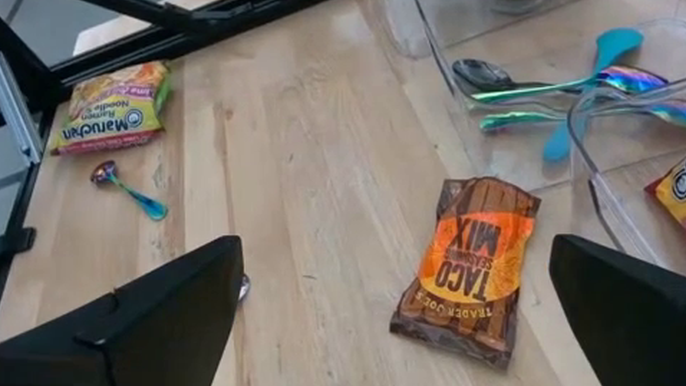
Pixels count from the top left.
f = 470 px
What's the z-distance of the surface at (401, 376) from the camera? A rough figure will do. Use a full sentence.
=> The distance between the lens and the surface at (401, 376) is 297 mm.
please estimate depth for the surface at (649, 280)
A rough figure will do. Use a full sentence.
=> Measured from the camera, the surface at (649, 280) is 77 mm away.
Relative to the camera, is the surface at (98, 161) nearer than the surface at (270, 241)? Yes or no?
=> no
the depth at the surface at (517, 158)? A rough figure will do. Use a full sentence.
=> The surface at (517, 158) sits 369 mm from the camera.
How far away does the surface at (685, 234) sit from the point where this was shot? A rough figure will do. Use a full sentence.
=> Seen from the camera, the surface at (685, 234) lies at a depth of 296 mm.
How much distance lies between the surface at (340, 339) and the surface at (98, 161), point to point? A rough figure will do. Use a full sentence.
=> The estimated distance from the surface at (98, 161) to the surface at (340, 339) is 360 mm.
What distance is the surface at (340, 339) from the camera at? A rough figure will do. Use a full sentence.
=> Seen from the camera, the surface at (340, 339) lies at a depth of 322 mm.
